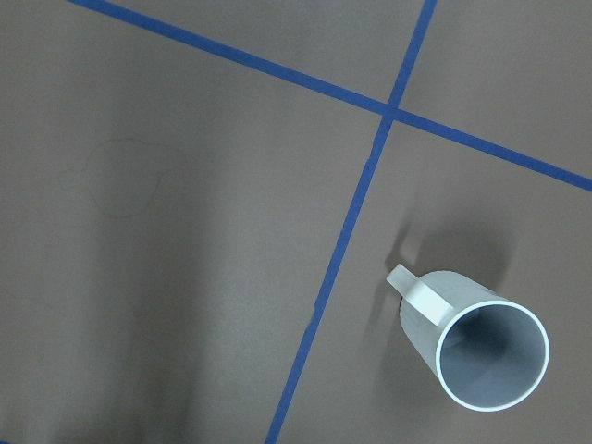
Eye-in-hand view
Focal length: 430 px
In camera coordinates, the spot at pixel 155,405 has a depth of 0.394 meters.
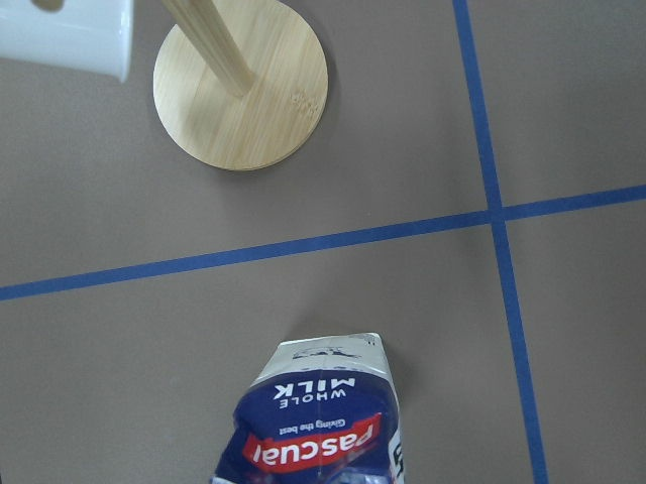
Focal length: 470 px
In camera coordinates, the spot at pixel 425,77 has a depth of 0.345 meters.
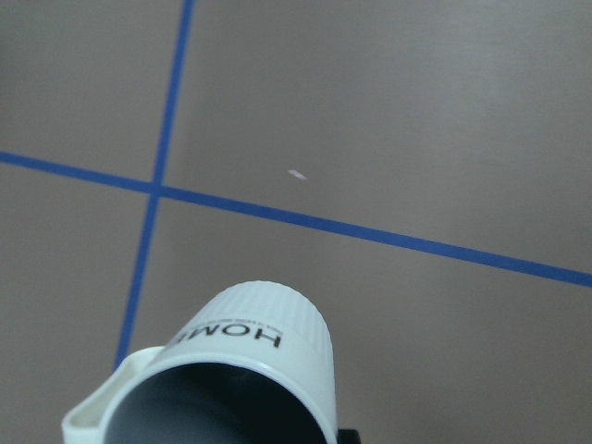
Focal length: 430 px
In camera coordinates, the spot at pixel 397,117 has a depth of 0.347 meters.
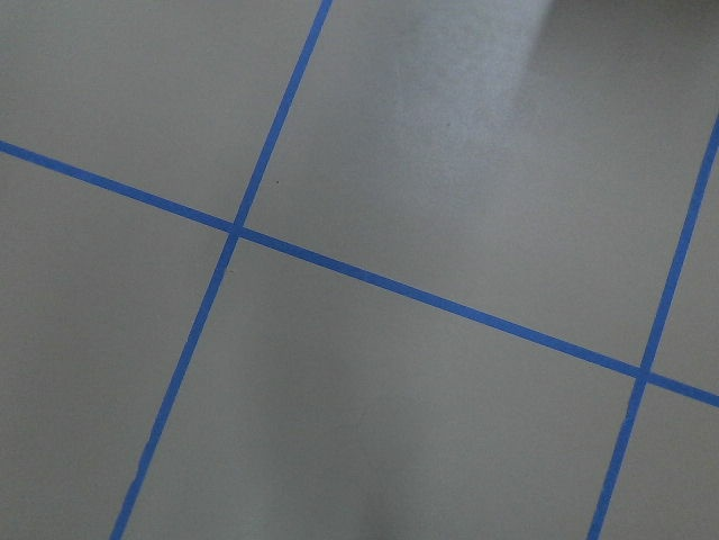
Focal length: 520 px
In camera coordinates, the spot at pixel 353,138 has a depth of 0.499 meters.
